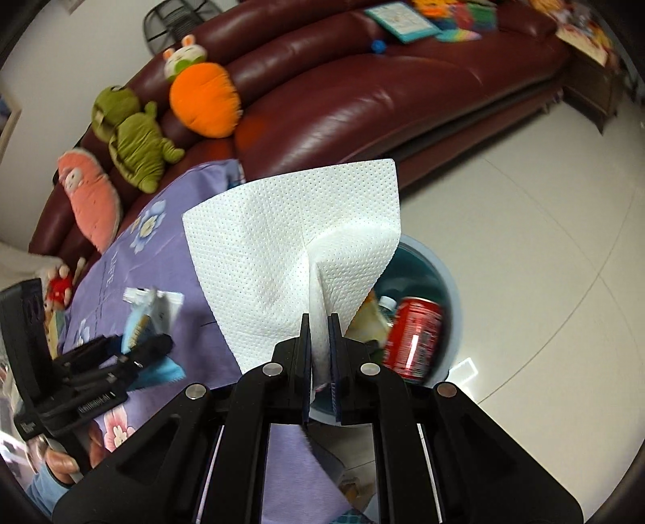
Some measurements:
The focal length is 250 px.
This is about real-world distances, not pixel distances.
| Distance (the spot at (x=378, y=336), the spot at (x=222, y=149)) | 28.2 inches |
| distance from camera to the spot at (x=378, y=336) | 10.9 inches |
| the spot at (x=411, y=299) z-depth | 10.4 inches |
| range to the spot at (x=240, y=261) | 5.1 inches |
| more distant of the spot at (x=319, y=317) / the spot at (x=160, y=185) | the spot at (x=160, y=185) |
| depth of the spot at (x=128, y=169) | 25.4 inches |
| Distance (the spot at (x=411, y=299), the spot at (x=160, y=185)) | 33.0 inches |
